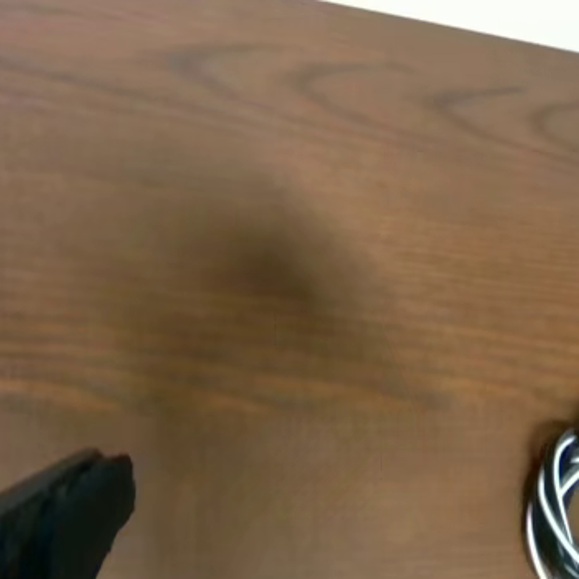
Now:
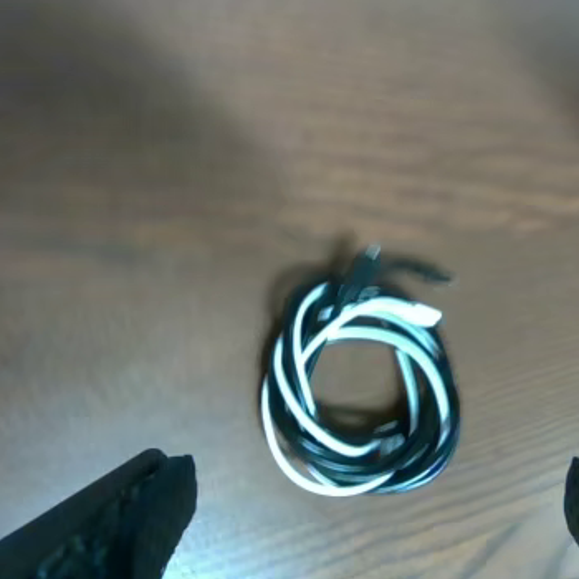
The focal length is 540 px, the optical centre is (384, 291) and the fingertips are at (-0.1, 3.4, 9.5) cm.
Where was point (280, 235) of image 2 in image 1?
[531, 395]
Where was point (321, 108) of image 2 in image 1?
[557, 300]
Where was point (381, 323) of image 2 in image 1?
out of view
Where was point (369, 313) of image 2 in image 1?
out of view
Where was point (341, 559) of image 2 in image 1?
out of view
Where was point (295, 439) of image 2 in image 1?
[559, 564]
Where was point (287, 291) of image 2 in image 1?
[542, 440]
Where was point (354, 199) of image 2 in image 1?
out of view
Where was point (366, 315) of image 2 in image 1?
out of view
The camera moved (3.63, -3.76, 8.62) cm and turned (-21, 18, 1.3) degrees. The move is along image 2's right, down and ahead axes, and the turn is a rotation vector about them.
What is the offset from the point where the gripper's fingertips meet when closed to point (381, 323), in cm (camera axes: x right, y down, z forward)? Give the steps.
Match in image 1: out of view, so can't triangulate
Depth by eye ≈ 27.0 cm
Right of the camera = (x - centre x) × depth / focal length = (381 - 384) × 27.0 / 540 = -0.1 cm
Down from the camera = (y - centre y) × depth / focal length = (323 - 291) × 27.0 / 540 = 1.6 cm
From the fingertips = (right, down, depth) - fingertips = (-0.1, 1.6, 27.0) - (-0.1, 3.4, 9.5) = (0.0, -1.8, 17.5) cm
Would closing now pinch that exact spot? no
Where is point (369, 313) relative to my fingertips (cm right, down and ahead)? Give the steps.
Match in image 1: out of view, so can't triangulate
Depth by eye ≈ 26.5 cm
Right of the camera = (x - centre x) × depth / focal length = (369 - 384) × 26.5 / 540 = -0.7 cm
Down from the camera = (y - centre y) × depth / focal length = (313 - 291) × 26.5 / 540 = 1.1 cm
From the fingertips = (right, down, depth) - fingertips = (-0.7, 1.1, 26.5) - (-0.1, 3.4, 9.5) = (-0.6, -2.3, 17.0) cm
Would closing now pinch that exact spot? no
